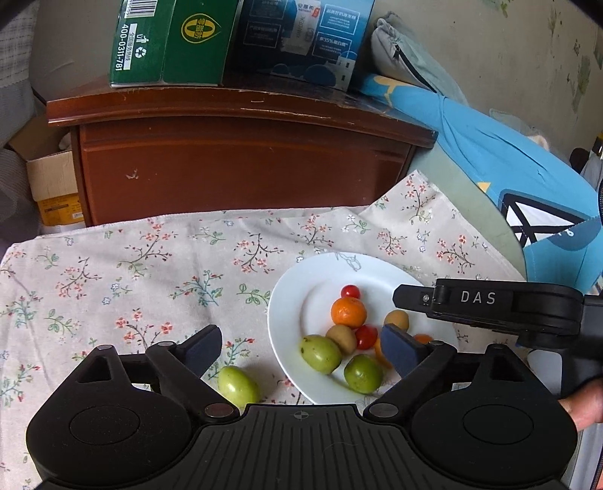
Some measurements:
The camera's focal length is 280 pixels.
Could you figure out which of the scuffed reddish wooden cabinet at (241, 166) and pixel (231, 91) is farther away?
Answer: scuffed reddish wooden cabinet at (241, 166)
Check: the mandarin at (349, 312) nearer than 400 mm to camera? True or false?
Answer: True
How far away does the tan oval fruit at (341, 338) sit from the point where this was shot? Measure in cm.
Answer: 22.5
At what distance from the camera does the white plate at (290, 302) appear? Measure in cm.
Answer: 26.3
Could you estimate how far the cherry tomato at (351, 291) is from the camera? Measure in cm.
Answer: 28.2
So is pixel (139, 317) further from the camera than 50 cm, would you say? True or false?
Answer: False
